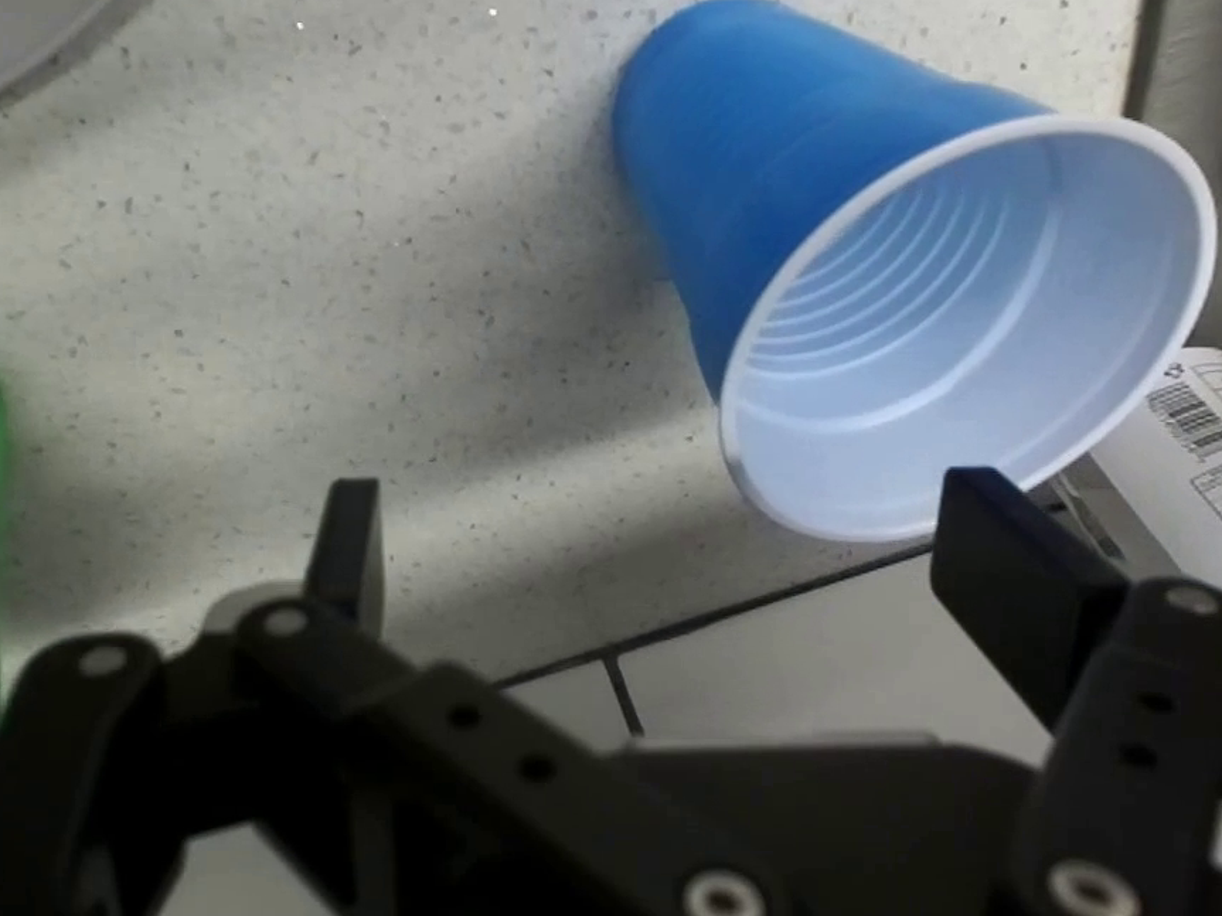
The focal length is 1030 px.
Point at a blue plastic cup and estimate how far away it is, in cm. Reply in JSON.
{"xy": [938, 241], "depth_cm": 24.0}
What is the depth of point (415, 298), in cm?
29.5
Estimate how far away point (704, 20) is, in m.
0.25
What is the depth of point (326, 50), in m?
0.25
